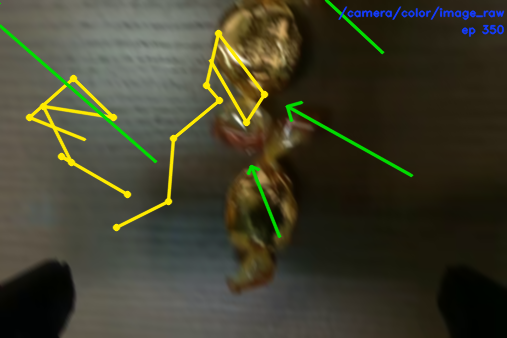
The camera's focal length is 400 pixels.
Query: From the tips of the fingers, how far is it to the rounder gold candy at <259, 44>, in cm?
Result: 5 cm.
